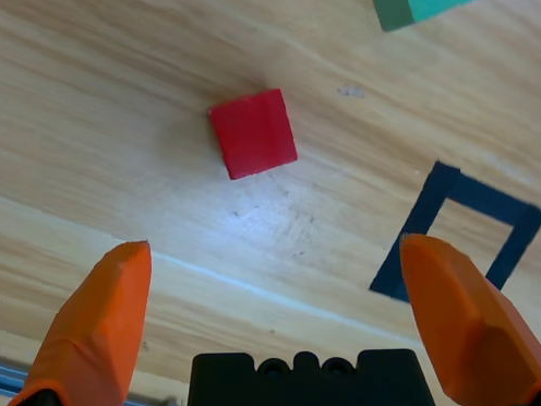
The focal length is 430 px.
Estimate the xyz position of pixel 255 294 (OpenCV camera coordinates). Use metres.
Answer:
(-0.011, 0.065, 0.302)

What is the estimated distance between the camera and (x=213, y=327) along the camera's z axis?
0.994 ft

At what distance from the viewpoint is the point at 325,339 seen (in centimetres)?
32.1

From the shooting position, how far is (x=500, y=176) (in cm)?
31.0

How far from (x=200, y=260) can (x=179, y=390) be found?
10.6cm

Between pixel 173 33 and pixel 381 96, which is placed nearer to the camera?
pixel 173 33

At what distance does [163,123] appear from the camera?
26.4 cm

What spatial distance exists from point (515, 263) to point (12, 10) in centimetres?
37.5

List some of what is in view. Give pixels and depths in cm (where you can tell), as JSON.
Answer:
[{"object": "small red cube", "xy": [252, 132], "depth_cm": 23.4}, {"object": "black tape rectangle", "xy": [459, 238]}]

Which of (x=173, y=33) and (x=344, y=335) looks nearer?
(x=173, y=33)

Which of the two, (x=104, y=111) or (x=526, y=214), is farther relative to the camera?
(x=526, y=214)

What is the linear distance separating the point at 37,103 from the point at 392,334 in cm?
29.2

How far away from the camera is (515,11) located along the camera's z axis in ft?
0.929

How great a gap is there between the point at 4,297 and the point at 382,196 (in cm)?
26.3

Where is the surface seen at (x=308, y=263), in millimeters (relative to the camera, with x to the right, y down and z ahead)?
(26, 43, 303)

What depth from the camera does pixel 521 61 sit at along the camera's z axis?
11.49 inches

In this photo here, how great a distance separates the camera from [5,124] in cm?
24.8

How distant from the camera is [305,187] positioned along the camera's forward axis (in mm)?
289
